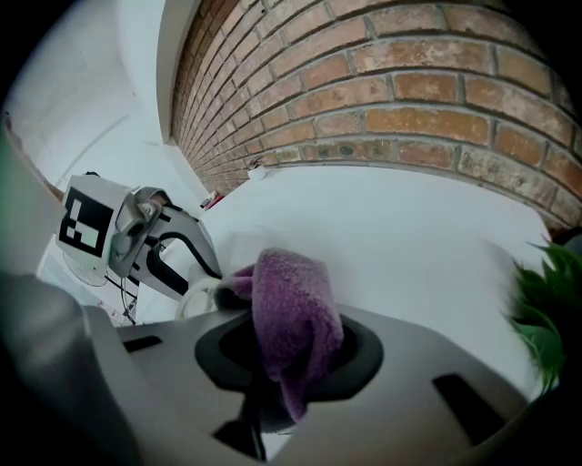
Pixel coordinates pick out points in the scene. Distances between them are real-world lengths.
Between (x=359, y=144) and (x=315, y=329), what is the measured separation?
1.086 ft

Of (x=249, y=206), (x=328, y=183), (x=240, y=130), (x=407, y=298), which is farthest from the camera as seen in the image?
(x=240, y=130)

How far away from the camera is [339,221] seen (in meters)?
0.186

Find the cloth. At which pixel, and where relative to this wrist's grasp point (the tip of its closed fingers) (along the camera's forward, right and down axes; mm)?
(291, 319), offset (-37, 7, -3)

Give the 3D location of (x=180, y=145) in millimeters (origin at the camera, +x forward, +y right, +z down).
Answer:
(1181, -1300, -998)

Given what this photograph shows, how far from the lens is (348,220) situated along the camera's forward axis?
18.1 centimetres

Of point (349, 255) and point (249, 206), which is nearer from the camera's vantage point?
point (349, 255)

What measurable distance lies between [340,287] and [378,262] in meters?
0.047

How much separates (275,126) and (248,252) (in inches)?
14.75

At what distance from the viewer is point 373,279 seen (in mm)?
115

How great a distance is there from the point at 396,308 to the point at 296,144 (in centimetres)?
41.6

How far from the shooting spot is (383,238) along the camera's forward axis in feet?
0.464

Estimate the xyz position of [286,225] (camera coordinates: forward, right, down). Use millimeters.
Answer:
(221, -8, -9)

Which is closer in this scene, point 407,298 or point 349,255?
point 407,298

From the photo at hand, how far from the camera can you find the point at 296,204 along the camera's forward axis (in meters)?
0.256

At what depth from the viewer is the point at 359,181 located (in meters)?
0.241

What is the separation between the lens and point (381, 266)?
12.1 cm

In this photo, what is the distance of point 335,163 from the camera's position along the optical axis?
324 mm
